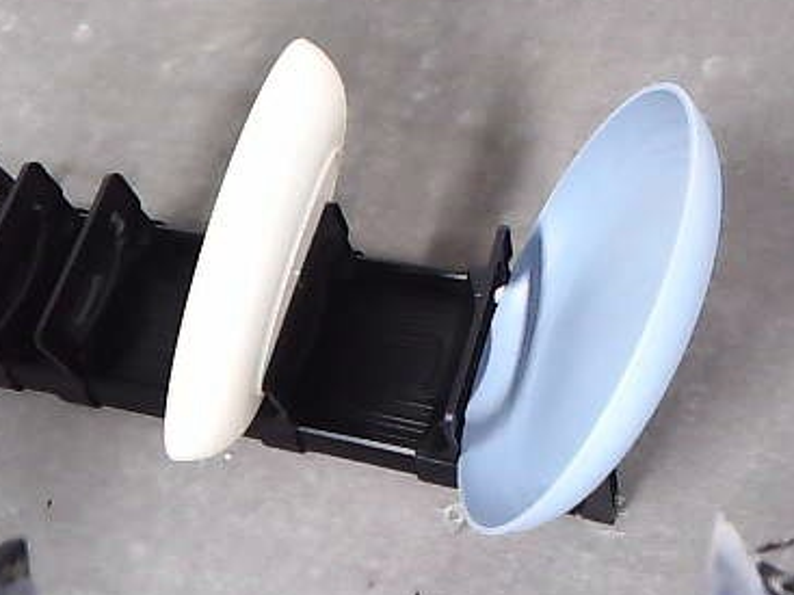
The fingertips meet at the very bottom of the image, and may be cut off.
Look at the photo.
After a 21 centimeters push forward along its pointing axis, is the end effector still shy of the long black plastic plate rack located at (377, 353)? Yes
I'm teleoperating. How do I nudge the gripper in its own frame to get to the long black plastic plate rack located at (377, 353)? 0.2 centimeters left; 10.5 centimeters down; 38.1 centimeters forward
